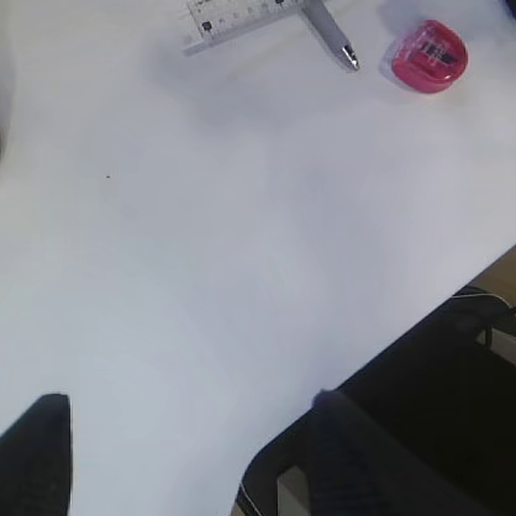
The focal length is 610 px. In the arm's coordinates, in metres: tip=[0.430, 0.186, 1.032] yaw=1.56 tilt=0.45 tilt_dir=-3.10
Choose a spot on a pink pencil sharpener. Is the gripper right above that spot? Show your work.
Pink pencil sharpener: pixel (431, 58)
Spot straight below the gripper: (192, 360)
Gap right in the picture: about 0.144 m
Gap up in the picture: about 0.188 m
Picture right, in the arm's axes = (cos(yaw), sin(yaw)) = (cos(1.56), sin(1.56)) = (0.011, 1.000)
Picture up, in the arm's axes = (-sin(yaw), cos(yaw)) = (-1.000, 0.011)
Move = gap right * picture right + gap up * picture up = 0.144 * (0.011, 1.000) + 0.188 * (-1.000, 0.011) = (-0.186, 0.146) m
Goal = tip + move = (0.430, 0.186) + (-0.186, 0.146) = (0.244, 0.332) m
Distance to move = sqrt((-0.186)^2 + 0.146^2) = 0.236 m
Lined up (within 0.02 m)? 0.236 >= 0.02, so no
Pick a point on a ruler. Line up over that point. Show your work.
Ruler: pixel (215, 21)
Spot straight below the gripper: (192, 360)
Gap right in the picture: about 0.012 m
Gap up in the picture: about 0.219 m
Picture right, in the arm's axes = (cos(yaw), sin(yaw)) = (cos(1.56), sin(1.56)) = (0.011, 1.000)
Picture up, in the arm's axes = (-sin(yaw), cos(yaw)) = (-1.000, 0.011)
Move = gap right * picture right + gap up * picture up = 0.012 * (0.011, 1.000) + 0.219 * (-1.000, 0.011) = (-0.219, 0.014) m
Goal = tip + move = (0.430, 0.186) + (-0.219, 0.014) = (0.211, 0.200) m
Distance to move = sqrt((-0.219)^2 + 0.014^2) = 0.219 m
Lined up before moving (within 0.02 m)? 0.219 >= 0.02, so no
